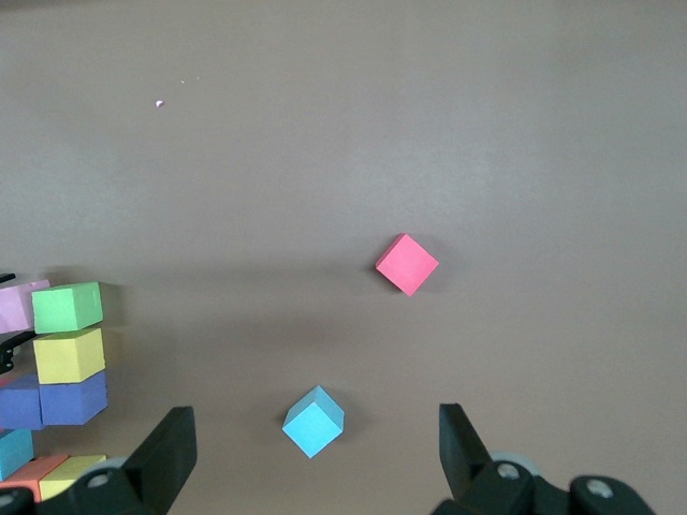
(1) Seen in the photo, is the green block at (70, 306) positioned left or right of the light blue block at (313, 423)?
Solution: left
(2) Compared with the light blue block at (313, 423), is the yellow block at (70, 356) on the right or the left in the picture?
Solution: left
(3) In the picture, would the light blue block at (313, 423) be moved right or left to get to the red block at (27, 477)?
Solution: left
(4) Toward the light blue block at (313, 423), does the green block at (70, 306) need to move up or down in the image?
Solution: down
(5) From this view, does the light blue block at (313, 423) appear wider than 3.8 in? Yes or no?
Solution: No
(6) vertically in the picture, does the yellow block at (70, 356) go down or up to reach the red block at (27, 477)?
Solution: down
